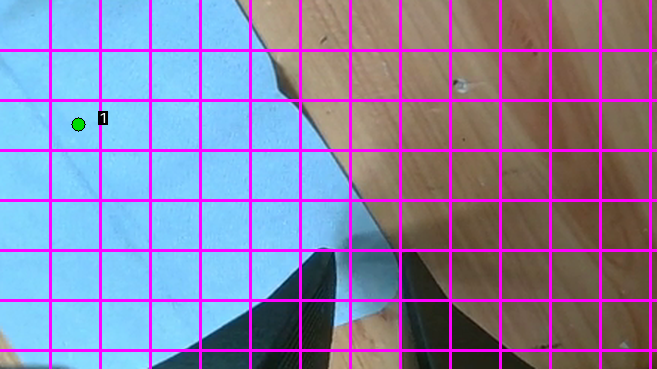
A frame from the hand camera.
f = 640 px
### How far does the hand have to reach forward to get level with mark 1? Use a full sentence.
Depth-wise, along the approach, mark 1 lies in front of the fingers by 0.035 m.

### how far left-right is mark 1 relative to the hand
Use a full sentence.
To be in line with mark 1, the fingertips should slide 0.074 m to the left.

